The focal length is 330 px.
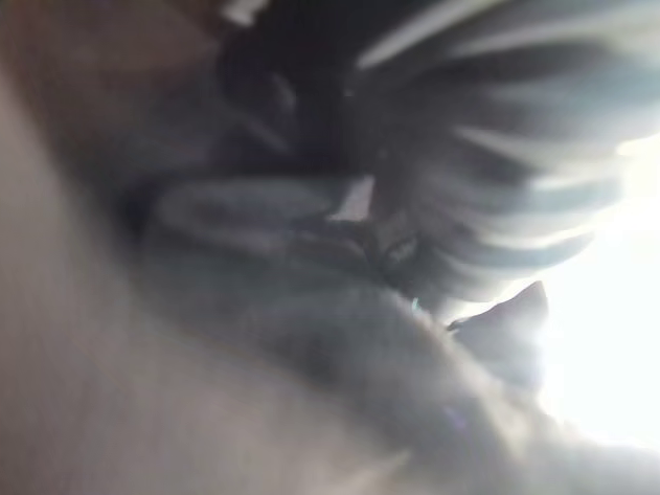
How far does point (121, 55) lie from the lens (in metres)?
0.103

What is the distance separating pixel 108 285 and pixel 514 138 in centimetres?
6.6

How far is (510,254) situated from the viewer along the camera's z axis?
0.205ft

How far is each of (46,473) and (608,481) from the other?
3.37 inches

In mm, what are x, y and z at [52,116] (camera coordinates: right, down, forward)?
(-74, -35, 91)

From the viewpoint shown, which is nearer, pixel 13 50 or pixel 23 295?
pixel 23 295

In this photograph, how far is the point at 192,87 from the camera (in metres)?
0.078

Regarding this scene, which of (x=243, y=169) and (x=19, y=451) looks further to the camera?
(x=243, y=169)

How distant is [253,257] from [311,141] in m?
0.032

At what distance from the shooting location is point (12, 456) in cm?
4.4

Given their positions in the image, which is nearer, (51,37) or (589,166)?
(589,166)

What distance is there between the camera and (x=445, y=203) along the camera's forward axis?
0.199 feet

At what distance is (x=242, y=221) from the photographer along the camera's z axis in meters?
0.071

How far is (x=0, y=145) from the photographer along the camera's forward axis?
73mm

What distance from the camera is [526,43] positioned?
3.9 centimetres

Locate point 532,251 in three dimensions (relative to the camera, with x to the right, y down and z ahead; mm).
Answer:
(38, 1, 60)

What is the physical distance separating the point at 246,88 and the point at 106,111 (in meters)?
0.054

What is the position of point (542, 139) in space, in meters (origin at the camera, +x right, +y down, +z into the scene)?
(0.029, -0.015, 0.045)

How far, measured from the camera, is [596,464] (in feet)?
0.163

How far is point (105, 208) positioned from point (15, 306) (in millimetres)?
21

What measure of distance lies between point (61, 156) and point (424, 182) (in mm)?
67
